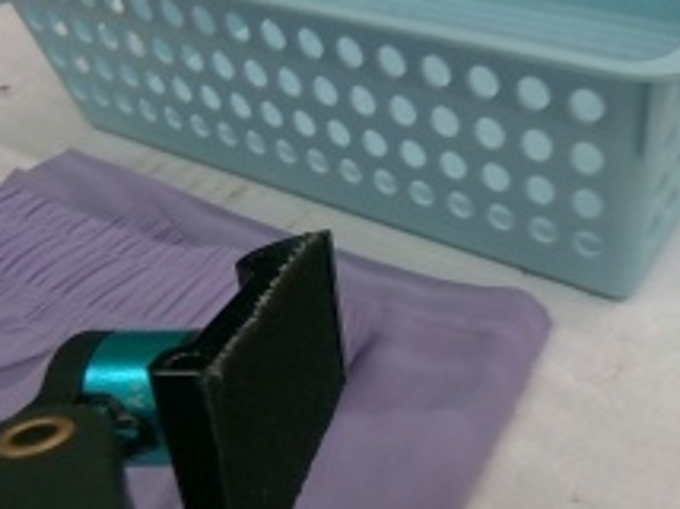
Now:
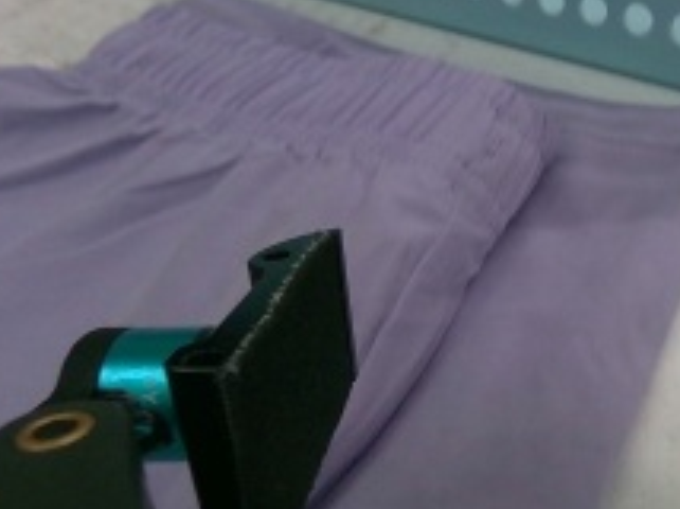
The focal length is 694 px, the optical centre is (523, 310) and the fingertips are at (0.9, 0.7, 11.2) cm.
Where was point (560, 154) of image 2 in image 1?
[378, 333]
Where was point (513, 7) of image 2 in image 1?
[355, 181]
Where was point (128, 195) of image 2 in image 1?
out of view
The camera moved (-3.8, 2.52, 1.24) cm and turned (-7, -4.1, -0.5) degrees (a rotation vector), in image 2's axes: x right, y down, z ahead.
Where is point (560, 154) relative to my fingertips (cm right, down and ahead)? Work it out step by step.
Same point in image 1: (378, 333)
Lens distortion: small
Corrected for the turn = (378, 333) rotated by (7, 4.1, 0.5) degrees = (429, 247)
Shift in x = 429 - 560 = -131 px
Pixels from centre = 429 - 523 = -94 px
Depth = (focal length × move right - pixels from centre × move ahead) / shift = (694 × (-3.8) - (-94) × 1.24) / (-131) = (-2637.2 - (-116.56)) / (-131) = -2520.64 / (-131) = 19.2 cm
Right of the camera = (x - centre x) × depth / focal length = (560 - 523) × 19.2 / 694 = 1.0 cm
Down from the camera = (y - centre y) × depth / focal length = (154 - 310) × 19.2 / 694 = -4.3 cm
From the fingertips = (right, down, depth) - fingertips = (1.0, -4.3, 19.2) - (0.9, 0.7, 11.2) = (0.1, -5.0, 8.0) cm
If I closed now, would that point be between the fingertips? no
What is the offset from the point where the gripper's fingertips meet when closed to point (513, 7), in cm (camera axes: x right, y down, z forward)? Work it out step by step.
Same point in image 1: (355, 181)
Lens distortion: small
Corrected for the turn = (355, 181) rotated by (7, 4.1, 0.5) degrees = (404, 92)
Shift in x = 404 - 513 = -109 px
Pixels from centre = 404 - 523 = -119 px
Depth = (focal length × move right - pixels from centre × move ahead) / shift = (694 × (-3.8) - (-119) × 1.24) / (-109) = (-2637.2 - (-147.56)) / (-109) = -2489.64 / (-109) = 22.8 cm
Right of the camera = (x - centre x) × depth / focal length = (513 - 523) × 22.8 / 694 = -0.3 cm
Down from the camera = (y - centre y) × depth / focal length = (7 - 310) × 22.8 / 694 = -10.0 cm
From the fingertips = (right, down, depth) - fingertips = (-0.3, -10.0, 22.8) - (0.9, 0.7, 11.2) = (-1.2, -10.7, 11.6) cm
If I closed now, would that point be between the fingertips? no
